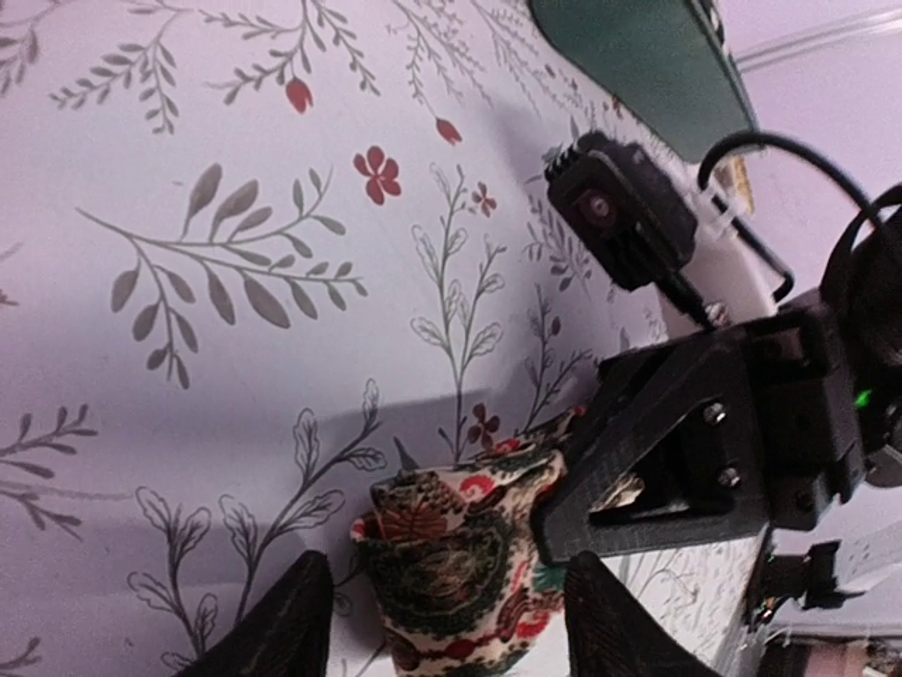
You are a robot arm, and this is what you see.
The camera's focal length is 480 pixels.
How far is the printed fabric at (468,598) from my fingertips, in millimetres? 7 mm.
